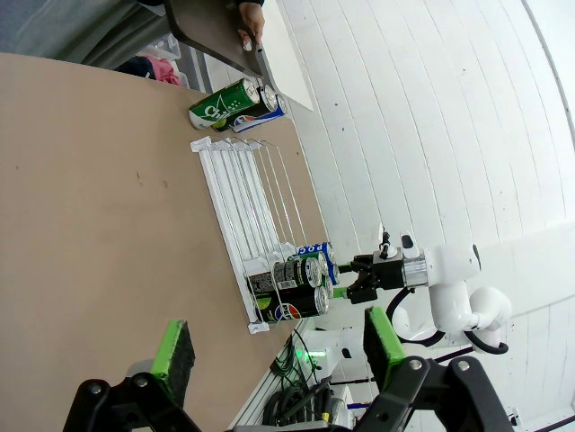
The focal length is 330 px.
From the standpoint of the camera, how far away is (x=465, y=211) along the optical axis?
59.69 inches

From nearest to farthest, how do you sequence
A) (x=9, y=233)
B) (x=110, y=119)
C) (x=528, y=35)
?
(x=9, y=233), (x=110, y=119), (x=528, y=35)

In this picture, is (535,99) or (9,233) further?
(535,99)

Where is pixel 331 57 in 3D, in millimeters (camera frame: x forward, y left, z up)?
(1578, -240, 870)

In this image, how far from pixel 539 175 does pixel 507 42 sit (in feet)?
2.359

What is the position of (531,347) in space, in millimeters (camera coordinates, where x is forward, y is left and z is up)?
(1489, -1508, -783)

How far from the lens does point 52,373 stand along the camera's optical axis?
0.782 ft

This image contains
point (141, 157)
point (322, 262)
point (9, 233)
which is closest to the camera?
point (9, 233)

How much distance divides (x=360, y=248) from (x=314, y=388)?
0.866 metres

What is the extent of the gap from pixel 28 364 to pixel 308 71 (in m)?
1.747

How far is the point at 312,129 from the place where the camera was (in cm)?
170.5

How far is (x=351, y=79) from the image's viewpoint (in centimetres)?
157.3

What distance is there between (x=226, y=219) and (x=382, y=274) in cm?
34.8

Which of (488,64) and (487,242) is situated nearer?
(488,64)

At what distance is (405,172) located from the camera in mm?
1585

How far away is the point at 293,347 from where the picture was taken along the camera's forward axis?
107.1 cm

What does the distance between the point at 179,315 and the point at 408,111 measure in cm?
149.2

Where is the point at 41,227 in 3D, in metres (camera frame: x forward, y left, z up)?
(0.271, 0.255, -0.007)

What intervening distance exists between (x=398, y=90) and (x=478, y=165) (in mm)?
560

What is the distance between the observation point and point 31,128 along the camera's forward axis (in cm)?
27.1

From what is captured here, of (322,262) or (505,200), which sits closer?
(322,262)

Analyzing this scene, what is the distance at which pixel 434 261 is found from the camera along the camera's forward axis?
64.9 cm

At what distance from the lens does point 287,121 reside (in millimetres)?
1128
